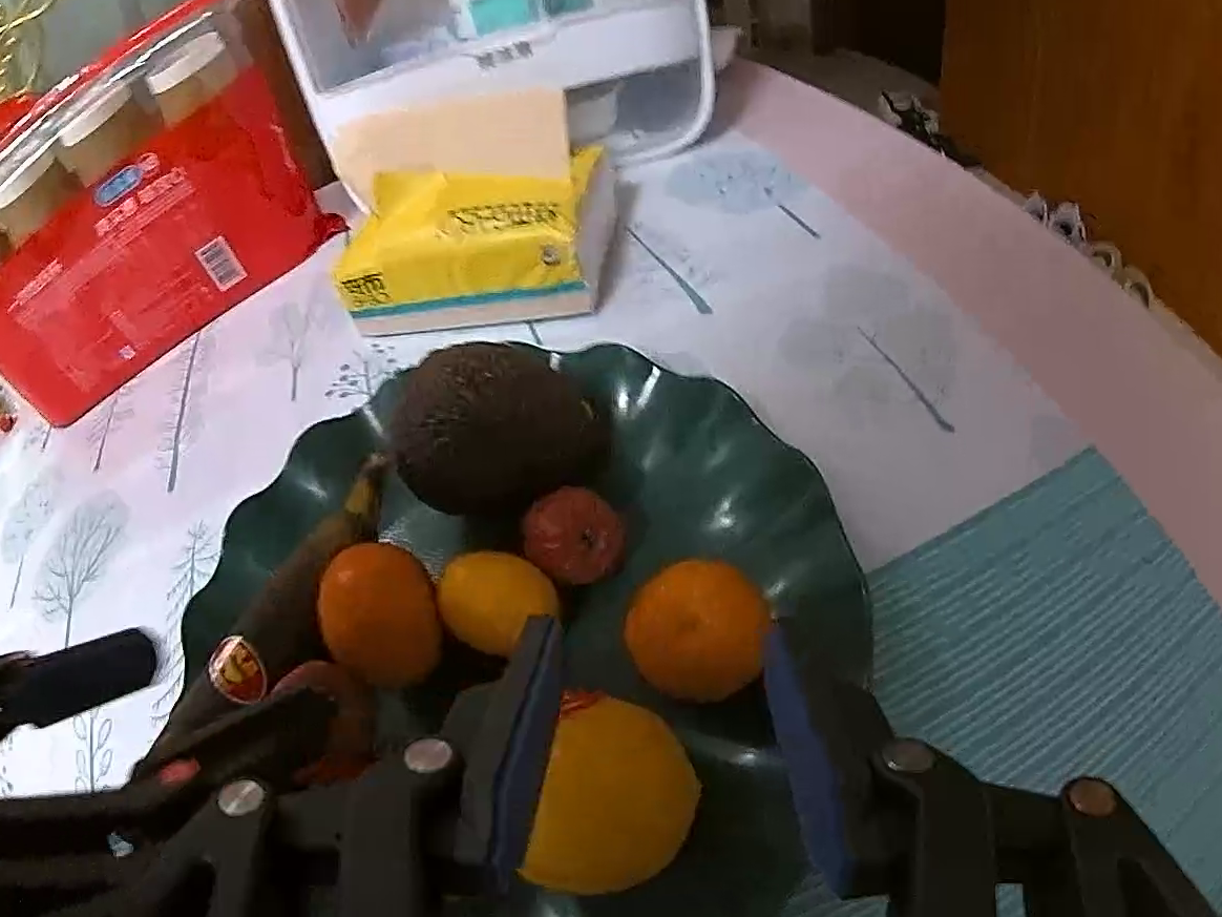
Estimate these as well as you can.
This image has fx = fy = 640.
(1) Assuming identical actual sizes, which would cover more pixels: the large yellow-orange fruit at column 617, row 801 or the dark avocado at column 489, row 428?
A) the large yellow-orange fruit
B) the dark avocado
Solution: A) the large yellow-orange fruit
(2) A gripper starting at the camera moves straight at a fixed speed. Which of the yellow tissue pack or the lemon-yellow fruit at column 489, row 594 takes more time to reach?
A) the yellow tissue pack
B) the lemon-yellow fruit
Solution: A) the yellow tissue pack
